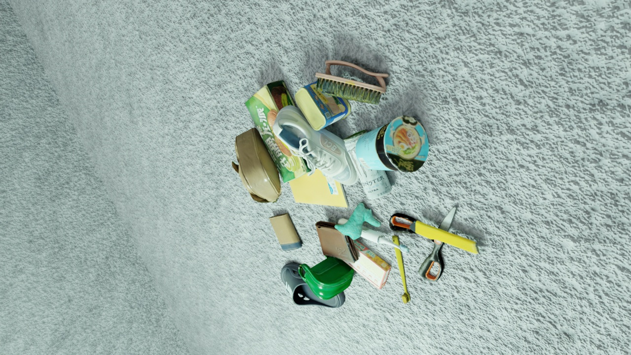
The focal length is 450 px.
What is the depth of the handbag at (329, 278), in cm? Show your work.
Opposite edges: (303, 263), (330, 298)
True span parallel to the image plane ≈ 11.9 cm
Span in the image = √((330 - 303)² + (298 - 263)²) = 44 px
Depth = focal length × true span / span in the image = 450 × 11.9 / 44 = 121.7 cm
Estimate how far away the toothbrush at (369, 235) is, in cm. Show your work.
Opposite edges: (338, 222), (408, 249)
True span parallel to the image plane ≈ 18.2 cm
Span in the image = √((408 - 338)² + (249 - 222)²) = 75 px
Depth = focal length × true span / span in the image = 450 × 18.2 / 75 = 109.2 cm
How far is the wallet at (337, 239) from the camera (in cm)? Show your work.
Opposite edges: (316, 222), (357, 259)
True span parallel to the image plane ≈ 14.4 cm
Span in the image = √((357 - 316)² + (259 - 222)²) = 55 px
Depth = focal length × true span / span in the image = 450 × 14.4 / 55 = 117.8 cm
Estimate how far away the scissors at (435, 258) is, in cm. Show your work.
Opposite edges: (395, 213), (438, 279)
True span parallel to the image plane ≈ 17.1 cm
Span in the image = √((438 - 395)² + (279 - 213)²) = 79 px
Depth = focal length × true span / span in the image = 450 × 17.1 / 79 = 97.4 cm
